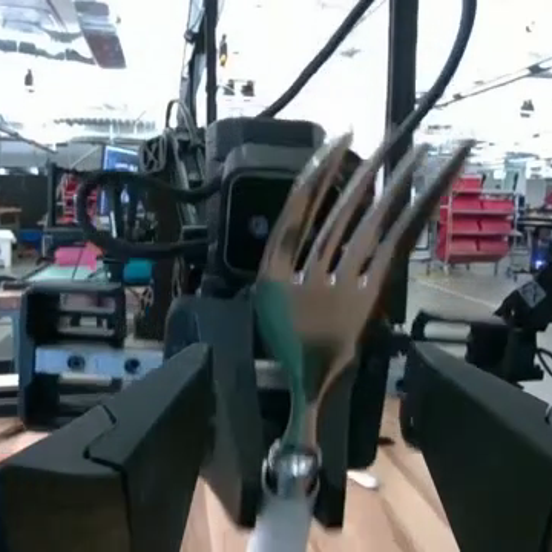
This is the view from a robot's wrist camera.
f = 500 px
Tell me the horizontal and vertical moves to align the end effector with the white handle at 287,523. Left 0.6 cm, down 3.3 cm.
